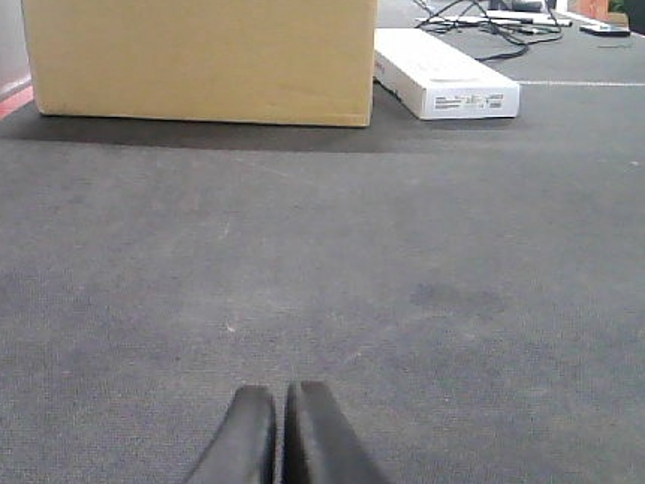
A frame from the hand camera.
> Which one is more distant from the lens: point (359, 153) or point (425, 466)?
point (359, 153)
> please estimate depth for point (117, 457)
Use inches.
14.6
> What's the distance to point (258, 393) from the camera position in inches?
4.4
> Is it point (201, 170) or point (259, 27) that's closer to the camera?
point (201, 170)
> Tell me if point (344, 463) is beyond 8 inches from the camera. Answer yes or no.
no
